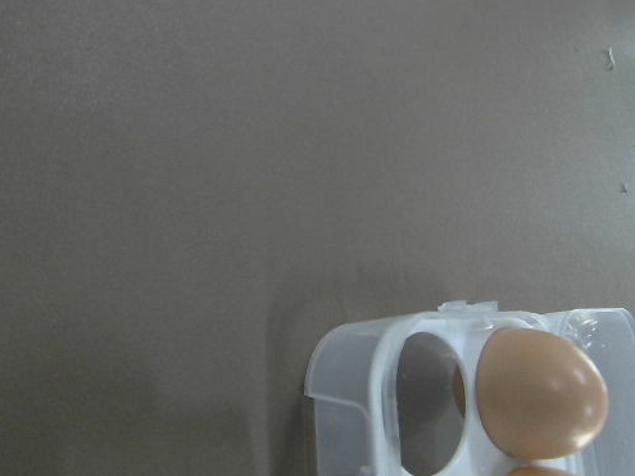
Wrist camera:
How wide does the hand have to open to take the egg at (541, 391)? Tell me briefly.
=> I'd say 0.040 m.
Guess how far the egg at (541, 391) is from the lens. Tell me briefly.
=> About 0.185 m from the camera.
